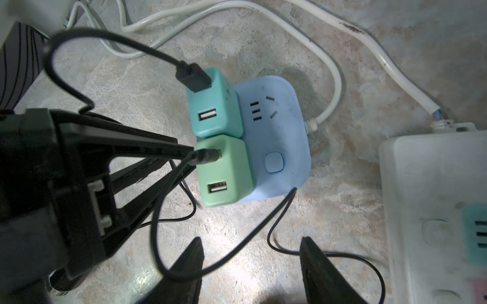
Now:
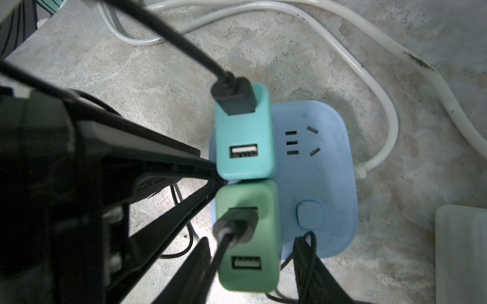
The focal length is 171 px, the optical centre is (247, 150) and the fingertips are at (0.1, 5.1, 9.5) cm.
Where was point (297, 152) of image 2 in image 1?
[260, 117]
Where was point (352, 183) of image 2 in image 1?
[303, 133]
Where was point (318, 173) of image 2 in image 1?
[278, 130]
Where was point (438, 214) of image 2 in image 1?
[379, 148]
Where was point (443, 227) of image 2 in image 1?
[382, 157]
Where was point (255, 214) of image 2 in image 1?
[217, 152]
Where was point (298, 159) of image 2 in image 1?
[262, 123]
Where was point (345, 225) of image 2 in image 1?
[301, 165]
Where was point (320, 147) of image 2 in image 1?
[277, 110]
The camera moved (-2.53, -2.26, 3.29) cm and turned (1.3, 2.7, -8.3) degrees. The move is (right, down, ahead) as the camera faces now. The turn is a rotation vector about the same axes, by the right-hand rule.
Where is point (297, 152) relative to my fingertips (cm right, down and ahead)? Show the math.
Match in image 1: (260, 117)
Lens distortion: small
Corrected for the turn = (260, 117) rotated by (-1.3, -2.7, 8.3) degrees = (256, 123)
Shift in x = 256 − 297 = -41 px
Pixels from centre = 256 − 247 = 9 px
Depth = (focal length × move right − pixels from centre × move ahead) / shift = (171 × (-2.53) − 9 × 3.29) / (-41) = (-432.63 − 29.61) / (-41) = -462.24 / (-41) = 11.3 cm
Right of the camera = (x − centre x) × depth / focal length = (297 − 247) × 11.3 / 171 = 3.3 cm
Down from the camera = (y − centre y) × depth / focal length = (152 − 150) × 11.3 / 171 = 0.1 cm
Offset = (right, down, depth) − fingertips = (3.3, 0.1, 11.3) − (0.1, 5.1, 9.5) = (3.2, -5.0, 1.8) cm
Between the fingers? no
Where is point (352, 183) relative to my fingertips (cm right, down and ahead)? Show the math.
Match in image 1: (303, 133)
Lens distortion: small
Corrected for the turn = (303, 133) rotated by (-1.3, -2.7, 8.3) degrees = (296, 145)
Shift in x = 296 − 352 = -56 px
Pixels from centre = 296 − 247 = 49 px
Depth = (focal length × move right − pixels from centre × move ahead) / shift = (171 × (-2.53) − 49 × 3.29) / (-56) = (-432.63 − 161.21) / (-56) = -593.84 / (-56) = 10.6 cm
Right of the camera = (x − centre x) × depth / focal length = (352 − 247) × 10.6 / 171 = 6.5 cm
Down from the camera = (y − centre y) × depth / focal length = (183 − 150) × 10.6 / 171 = 2.0 cm
Offset = (right, down, depth) − fingertips = (6.5, 2.0, 10.6) − (0.1, 5.1, 9.5) = (6.4, -3.1, 1.1) cm
Between the fingers? no
